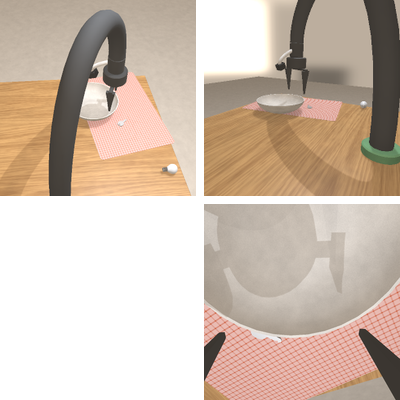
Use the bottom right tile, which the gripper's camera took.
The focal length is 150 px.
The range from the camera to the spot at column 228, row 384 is 9.3 inches.
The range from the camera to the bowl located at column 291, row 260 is 6.4 inches.
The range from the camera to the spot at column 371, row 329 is 8.5 inches.
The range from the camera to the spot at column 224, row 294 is 5.5 inches.
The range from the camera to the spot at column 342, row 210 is 5.8 inches.
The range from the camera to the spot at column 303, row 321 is 6.3 inches.
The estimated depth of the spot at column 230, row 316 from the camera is 5.3 inches.
